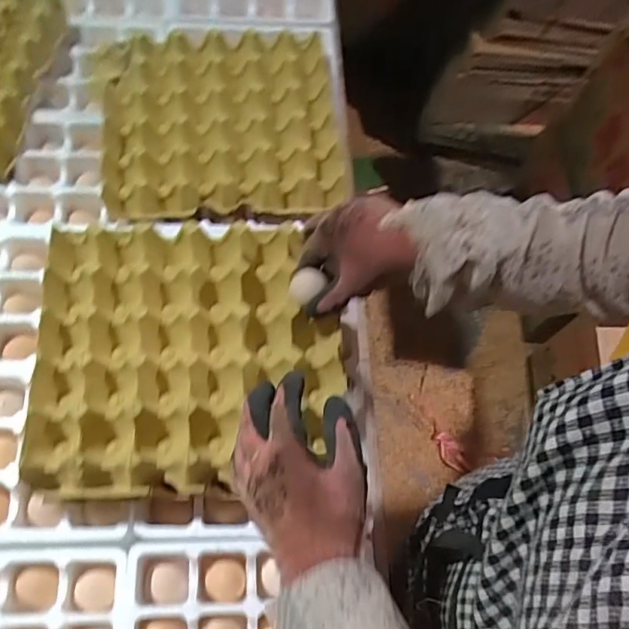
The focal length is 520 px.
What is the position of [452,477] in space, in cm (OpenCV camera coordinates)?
(37.8, 46.5, 144.4)

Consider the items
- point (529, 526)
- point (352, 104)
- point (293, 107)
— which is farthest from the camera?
point (352, 104)

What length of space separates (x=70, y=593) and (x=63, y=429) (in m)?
0.163

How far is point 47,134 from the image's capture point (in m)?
0.758

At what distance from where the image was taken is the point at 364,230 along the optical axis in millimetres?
469

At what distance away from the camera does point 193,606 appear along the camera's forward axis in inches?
17.36

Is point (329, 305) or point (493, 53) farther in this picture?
point (493, 53)

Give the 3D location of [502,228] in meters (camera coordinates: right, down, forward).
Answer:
(0.144, -0.060, 0.450)

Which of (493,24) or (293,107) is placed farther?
(493,24)

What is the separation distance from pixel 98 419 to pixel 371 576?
0.939ft

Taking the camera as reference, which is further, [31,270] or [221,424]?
[31,270]

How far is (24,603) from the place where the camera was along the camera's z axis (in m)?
0.458

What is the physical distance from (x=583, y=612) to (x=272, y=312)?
41.6 cm

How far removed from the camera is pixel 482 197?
46.8 cm

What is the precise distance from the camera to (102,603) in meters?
0.459

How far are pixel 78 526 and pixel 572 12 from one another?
77.82 inches

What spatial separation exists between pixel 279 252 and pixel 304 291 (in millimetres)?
72

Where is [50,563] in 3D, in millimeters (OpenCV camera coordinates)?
(-260, 244, 454)

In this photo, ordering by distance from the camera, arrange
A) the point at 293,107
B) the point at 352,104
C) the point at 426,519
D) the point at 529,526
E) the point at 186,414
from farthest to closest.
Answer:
the point at 352,104, the point at 293,107, the point at 426,519, the point at 186,414, the point at 529,526

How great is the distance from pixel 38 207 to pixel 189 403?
1.313 ft

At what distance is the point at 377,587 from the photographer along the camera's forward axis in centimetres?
28.7

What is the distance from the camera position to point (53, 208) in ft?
2.268

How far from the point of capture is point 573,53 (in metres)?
2.044
